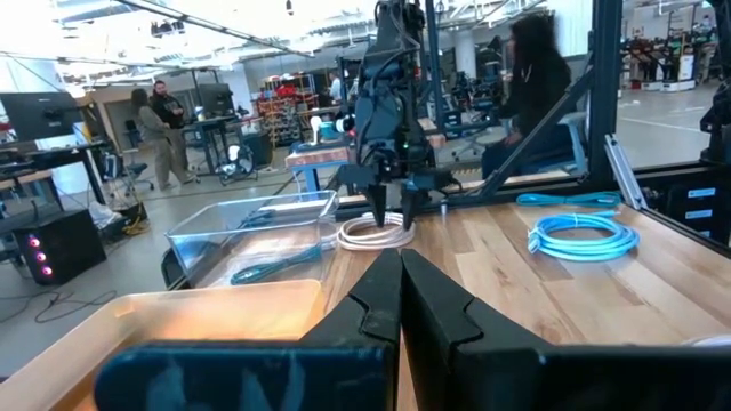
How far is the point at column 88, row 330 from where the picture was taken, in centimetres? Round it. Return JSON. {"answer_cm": 39}
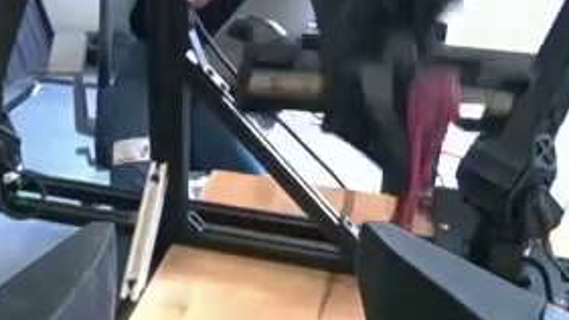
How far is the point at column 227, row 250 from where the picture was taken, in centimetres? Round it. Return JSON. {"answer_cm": 78}
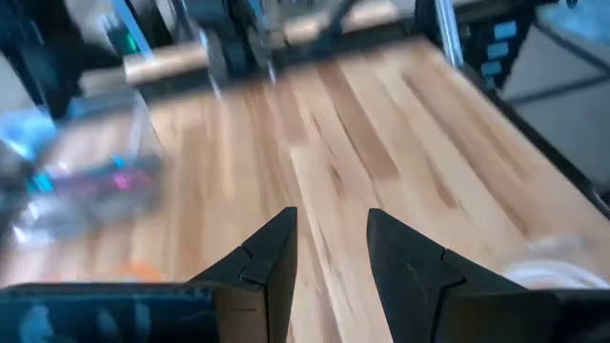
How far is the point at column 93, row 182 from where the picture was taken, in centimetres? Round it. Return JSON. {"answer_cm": 45}
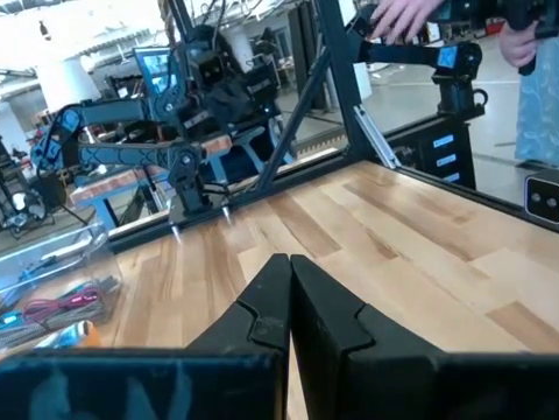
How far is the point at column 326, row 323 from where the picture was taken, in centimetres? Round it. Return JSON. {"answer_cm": 7}
